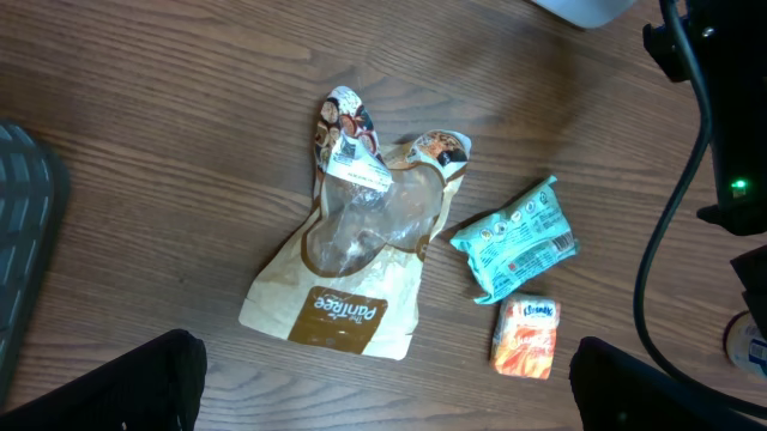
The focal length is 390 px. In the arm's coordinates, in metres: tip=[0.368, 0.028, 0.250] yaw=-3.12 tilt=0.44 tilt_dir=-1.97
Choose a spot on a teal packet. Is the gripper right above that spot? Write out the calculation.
Teal packet: at (518, 241)
Going straight down, the gripper lands at: (331, 244)
Offset right in the image: about 0.168 m
Offset up in the image: about -0.002 m
Image right, in the arm's axes = (cos(yaw), sin(yaw)) = (cos(-3.12), sin(-3.12)) = (-1.000, -0.022)
Image up, in the arm's axes = (-sin(yaw), cos(yaw)) = (0.022, -1.000)
Move = offset right * image right + offset up * image up = 0.168 * (-1.000, -0.022) + (-0.002) * (0.022, -1.000) = (-0.168, -0.002) m
New position = tip + move = (0.368, 0.028) + (-0.168, -0.002) = (0.200, 0.026) m
Length of the move = sqrt((-0.168)^2 + (-0.002)^2) = 0.168 m
Lined up (within 0.02 m)? 0.168 >= 0.02, so no
